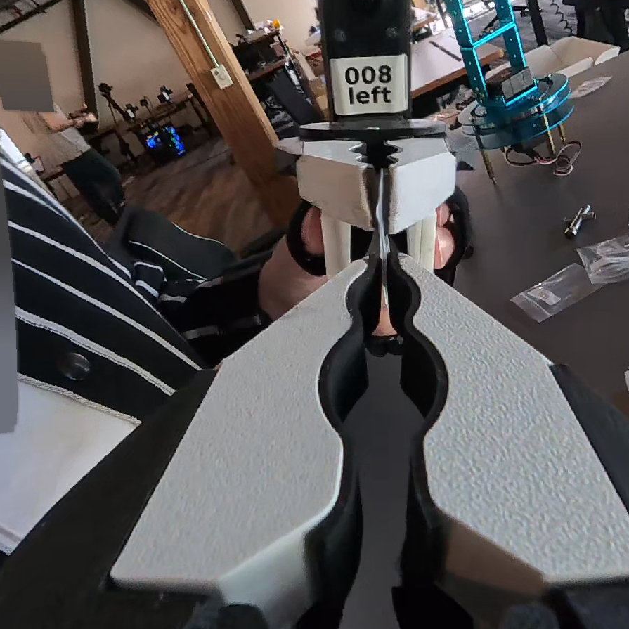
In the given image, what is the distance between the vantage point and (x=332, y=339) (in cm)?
10.3

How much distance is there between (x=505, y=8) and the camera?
0.549 m

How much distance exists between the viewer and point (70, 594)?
68mm

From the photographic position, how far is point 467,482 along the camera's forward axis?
7.3 cm

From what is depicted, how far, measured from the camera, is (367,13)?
0.877ft

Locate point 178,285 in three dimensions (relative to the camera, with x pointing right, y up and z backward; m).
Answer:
(-0.328, 0.077, -1.504)

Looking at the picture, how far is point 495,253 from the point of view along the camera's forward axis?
49.3cm

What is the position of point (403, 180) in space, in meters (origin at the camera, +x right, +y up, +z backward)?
(0.030, 0.043, -0.175)

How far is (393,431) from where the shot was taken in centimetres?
37.8

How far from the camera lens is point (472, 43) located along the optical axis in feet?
1.794

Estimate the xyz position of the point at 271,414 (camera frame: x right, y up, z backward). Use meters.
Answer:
(-0.006, -0.015, -0.088)

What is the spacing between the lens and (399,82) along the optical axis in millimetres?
287
